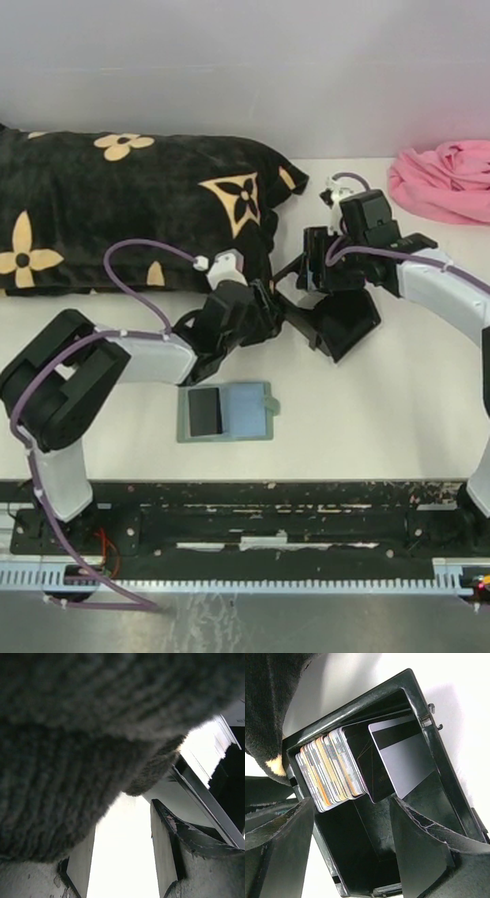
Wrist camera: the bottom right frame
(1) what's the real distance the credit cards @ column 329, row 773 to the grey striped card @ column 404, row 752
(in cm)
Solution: They're about 6.1 centimeters apart.
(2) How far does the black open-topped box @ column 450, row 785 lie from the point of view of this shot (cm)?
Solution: The camera is 14.9 centimeters from the black open-topped box @ column 450, row 785.
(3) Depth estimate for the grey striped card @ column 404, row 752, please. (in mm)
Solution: The camera is 175 millimeters from the grey striped card @ column 404, row 752.
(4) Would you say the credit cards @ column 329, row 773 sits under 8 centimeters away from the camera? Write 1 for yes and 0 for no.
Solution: 0
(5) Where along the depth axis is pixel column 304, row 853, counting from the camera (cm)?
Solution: Its depth is about 11.6 centimeters.
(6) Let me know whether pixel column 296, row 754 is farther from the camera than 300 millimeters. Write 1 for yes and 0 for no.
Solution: 0
